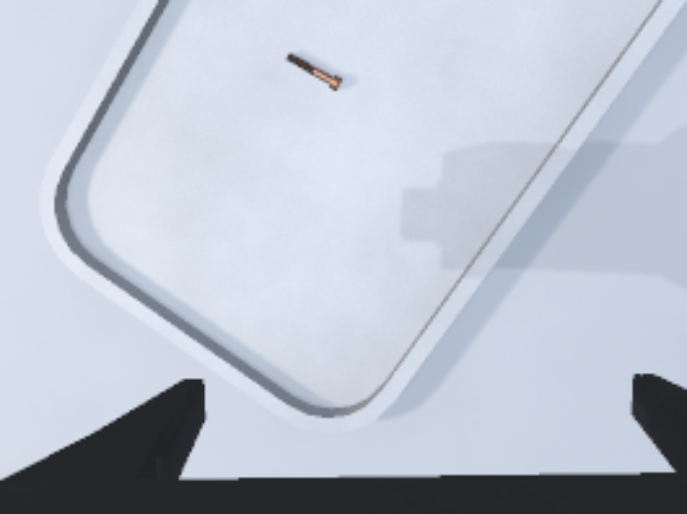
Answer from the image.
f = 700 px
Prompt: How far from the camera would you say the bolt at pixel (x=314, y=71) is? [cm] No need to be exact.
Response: It's roughly 22 cm from the lens.

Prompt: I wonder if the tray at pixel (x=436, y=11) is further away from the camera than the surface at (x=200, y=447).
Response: no

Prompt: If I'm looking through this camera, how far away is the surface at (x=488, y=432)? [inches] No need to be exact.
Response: Close to 10 in.

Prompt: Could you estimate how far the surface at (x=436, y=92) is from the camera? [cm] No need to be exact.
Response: The camera is 22 cm from the surface at (x=436, y=92).

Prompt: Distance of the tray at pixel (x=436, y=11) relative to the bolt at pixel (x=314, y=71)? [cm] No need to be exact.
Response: About 4 cm, straight-line.

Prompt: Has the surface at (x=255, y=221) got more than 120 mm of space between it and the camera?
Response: yes

